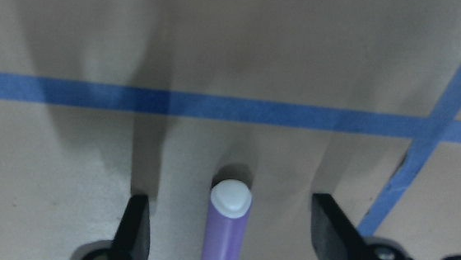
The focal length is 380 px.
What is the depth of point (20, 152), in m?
0.142
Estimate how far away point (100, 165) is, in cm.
14.7
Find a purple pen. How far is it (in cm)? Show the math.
Position in the image: (231, 197)
Edge pixels: (207, 223), (245, 229)
Apparent span = sqrt((245 - 207)**2 + (229 - 223)**2) = 38 px
Actual span ~ 1.5 cm
Distance from the camera = focal length * actual span / apparent span = 380 * 1.5 / 38 = 15.0 cm
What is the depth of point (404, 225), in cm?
18.0
